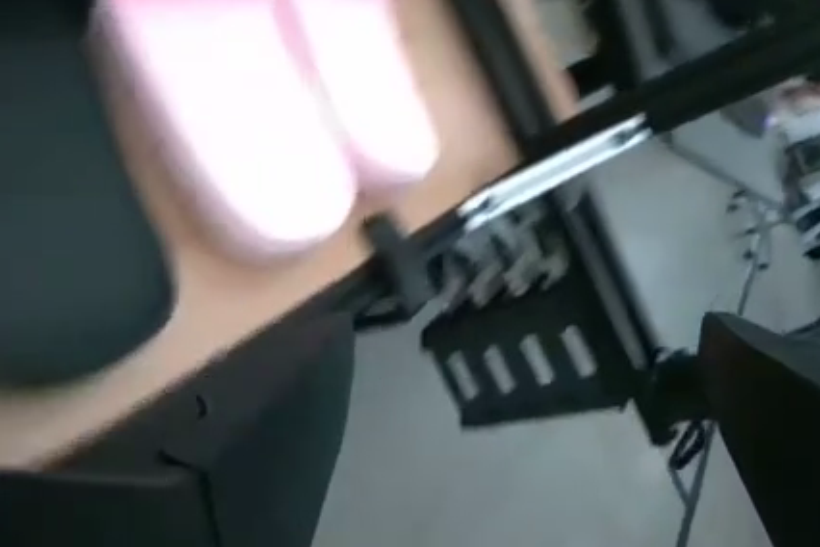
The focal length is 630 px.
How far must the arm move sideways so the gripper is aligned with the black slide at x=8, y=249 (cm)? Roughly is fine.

16 centimetres left

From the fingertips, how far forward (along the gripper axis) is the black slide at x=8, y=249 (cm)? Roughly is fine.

about 8 centimetres

